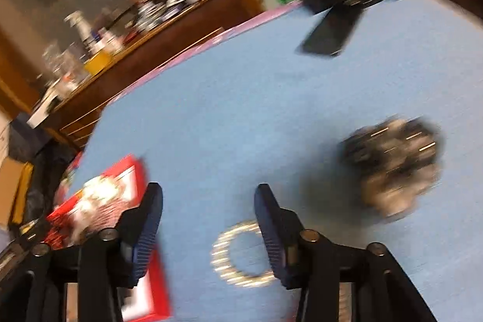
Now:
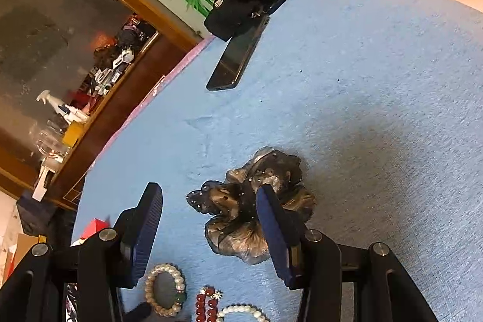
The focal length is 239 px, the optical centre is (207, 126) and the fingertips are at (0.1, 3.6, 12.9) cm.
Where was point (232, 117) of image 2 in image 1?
[331, 83]
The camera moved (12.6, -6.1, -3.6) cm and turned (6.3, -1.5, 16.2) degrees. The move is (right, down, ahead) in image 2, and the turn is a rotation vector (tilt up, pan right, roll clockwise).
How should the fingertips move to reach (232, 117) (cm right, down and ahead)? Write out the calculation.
Same point in image 1: (331, 83)
Lens distortion: too large to triangulate
Depth ≈ 31.9 cm
Right of the camera = (x - centre x) * depth / focal length = (232 - 207) * 31.9 / 239 = 3.3 cm
Down from the camera = (y - centre y) * depth / focal length = (117 - 126) * 31.9 / 239 = -1.2 cm
Offset = (right, down, depth) - fingertips = (3.3, -1.2, 31.9) - (0.1, 3.6, 12.9) = (3.2, -4.8, 19.0) cm
If I closed now, would that point be between the fingertips? no
